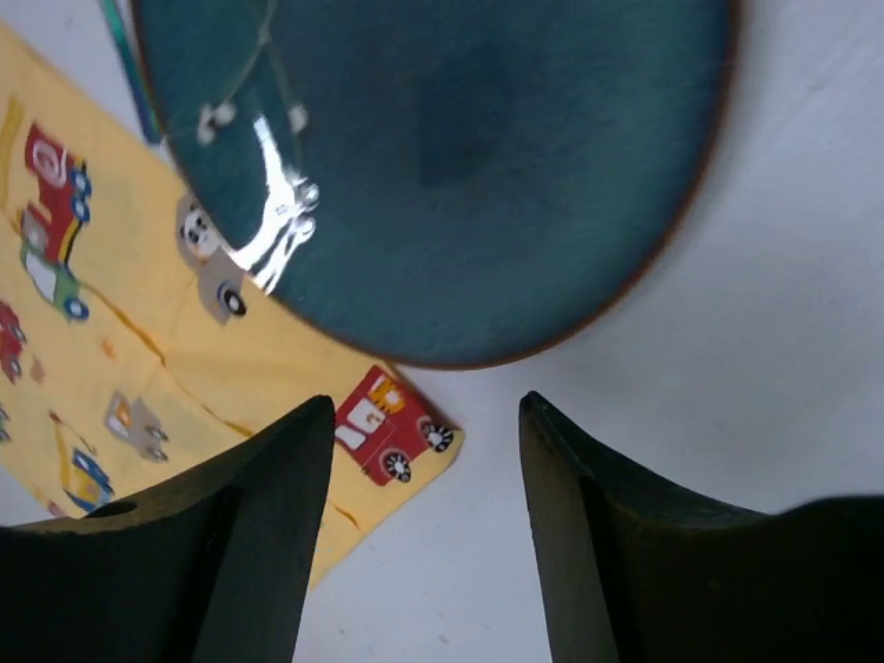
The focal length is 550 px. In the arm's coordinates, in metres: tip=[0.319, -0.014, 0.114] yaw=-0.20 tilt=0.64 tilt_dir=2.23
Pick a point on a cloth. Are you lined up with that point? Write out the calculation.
Cloth: pixel (145, 358)
Spot straight below the gripper: (512, 321)
Gap right in the image ≈ -0.271 m
Gap up in the image ≈ -0.093 m
Image right, in the arm's axes = (cos(yaw), sin(yaw)) = (cos(-0.20), sin(-0.20)) = (0.980, -0.199)
Image up, in the arm's axes = (-sin(yaw), cos(yaw)) = (0.199, 0.980)
Move = gap right × image right + gap up × image up = -0.271 × (0.980, -0.199) + (-0.093) × (0.199, 0.980) = (-0.284, -0.037) m
Goal = tip + move = (0.319, -0.014) + (-0.284, -0.037) = (0.035, -0.051) m
Length of the move = √((-0.284)² + (-0.037)²) = 0.286 m
Lined up (within 0.02 m)? 0.286 ≥ 0.02, so no
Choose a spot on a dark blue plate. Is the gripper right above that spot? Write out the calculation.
Dark blue plate: pixel (504, 152)
Spot straight below the gripper: (512, 321)
Gap right in the image ≈ -0.010 m
Gap up in the image ≈ 0.056 m
Image right, in the arm's axes = (cos(yaw), sin(yaw)) = (cos(-0.20), sin(-0.20)) = (0.980, -0.199)
Image up, in the arm's axes = (-sin(yaw), cos(yaw)) = (0.199, 0.980)
Move = gap right × image right + gap up × image up = -0.010 × (0.980, -0.199) + 0.056 × (0.199, 0.980) = (0.001, 0.057) m
Goal = tip + move = (0.319, -0.014) + (0.001, 0.057) = (0.320, 0.043) m
Length of the move = √(0.001² + 0.057²) = 0.057 m
Lined up (within 0.02 m)? 0.057 ≥ 0.02, so no
